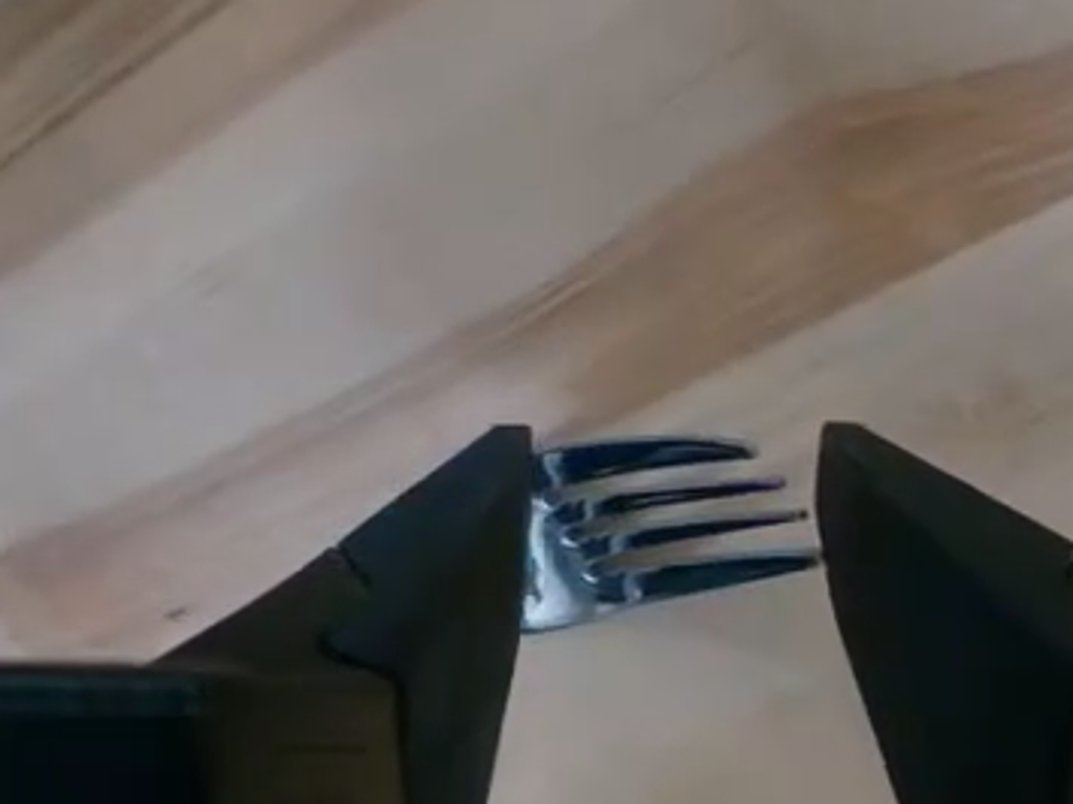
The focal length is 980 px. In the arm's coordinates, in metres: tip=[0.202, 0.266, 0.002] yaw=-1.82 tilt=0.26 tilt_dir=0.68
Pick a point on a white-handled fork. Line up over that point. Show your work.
White-handled fork: at (639, 524)
Spot straight below the gripper: (700, 440)
Gap right in the image ≈ -0.008 m
Gap up in the image ≈ -0.011 m
Image right, in the arm's axes = (cos(yaw), sin(yaw)) = (cos(-1.82), sin(-1.82)) = (-0.247, -0.969)
Image up, in the arm's axes = (-sin(yaw), cos(yaw)) = (0.969, -0.247)
Move = gap right × image right + gap up × image up = -0.008 × (-0.247, -0.969) + (-0.011) × (0.969, -0.247) = (-0.009, 0.010) m
New position = tip + move = (0.202, 0.266) + (-0.009, 0.010) = (0.193, 0.276) m
Length of the move = √((-0.009)² + 0.010²) = 0.013 m
Lined up before the move (within 0.02 m)? 0.013 < 0.02, so yes
